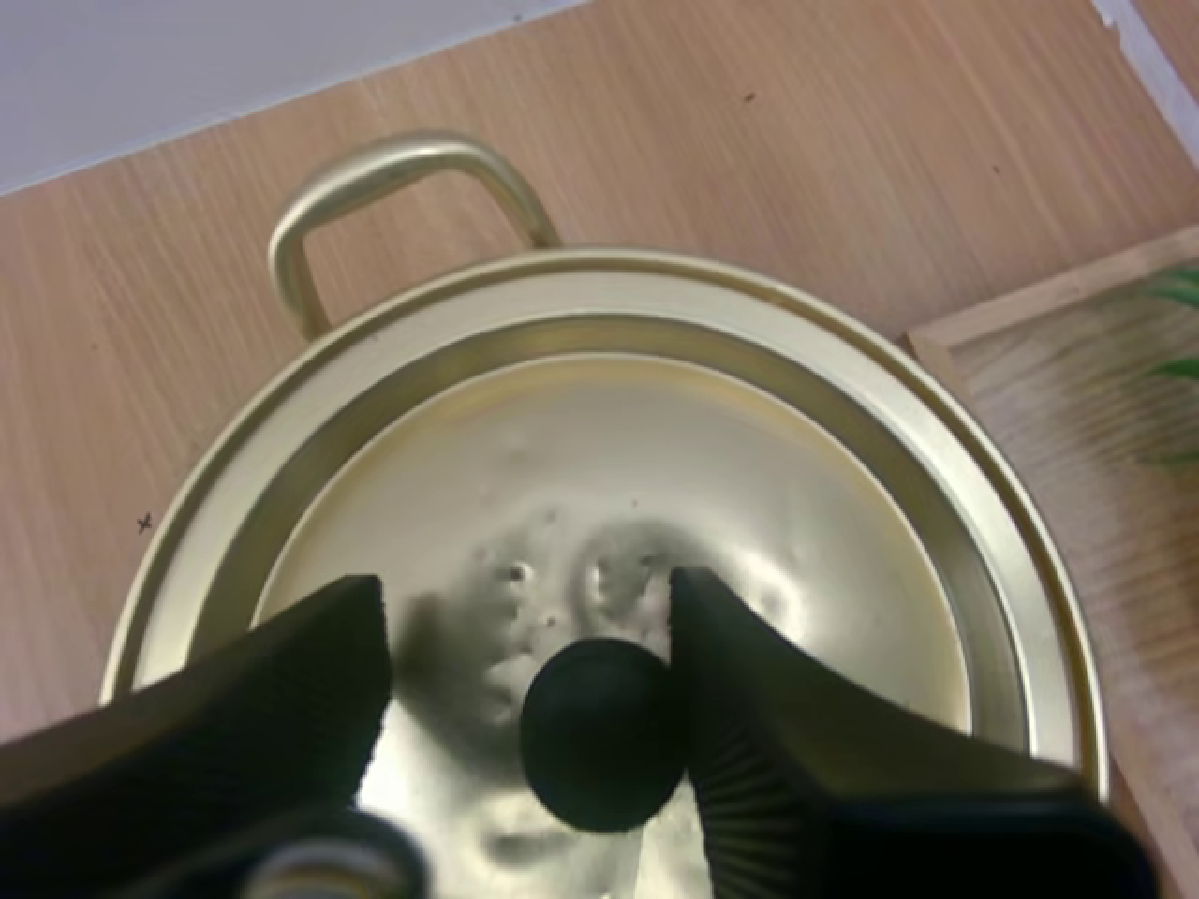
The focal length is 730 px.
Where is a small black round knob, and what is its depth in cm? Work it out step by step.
Position in the image: (600, 735)
Opposite edges: (604, 639), (604, 832)
Span in the image = 832 - 639 = 193 px
Actual span: about 2.9 cm
Distance from the camera = focal length * actual span / span in the image = 730 * 2.9 / 193 = 11.0 cm
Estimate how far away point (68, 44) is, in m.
0.236
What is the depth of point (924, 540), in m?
0.137
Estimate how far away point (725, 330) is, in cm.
13.9
